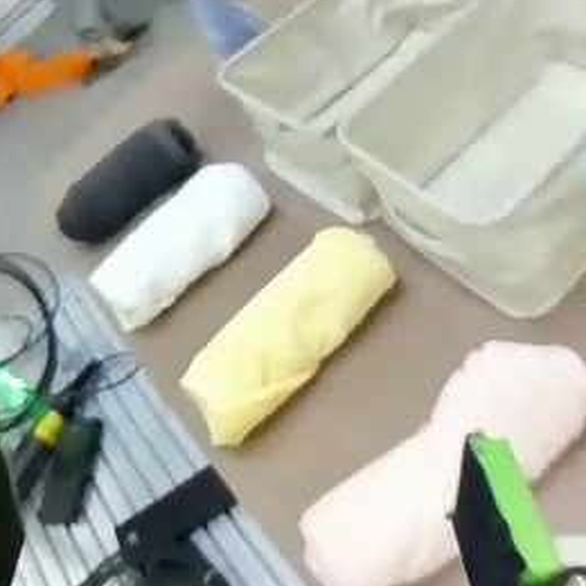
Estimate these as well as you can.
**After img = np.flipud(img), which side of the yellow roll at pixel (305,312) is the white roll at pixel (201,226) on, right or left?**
left

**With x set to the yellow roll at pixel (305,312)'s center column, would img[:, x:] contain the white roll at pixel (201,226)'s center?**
no

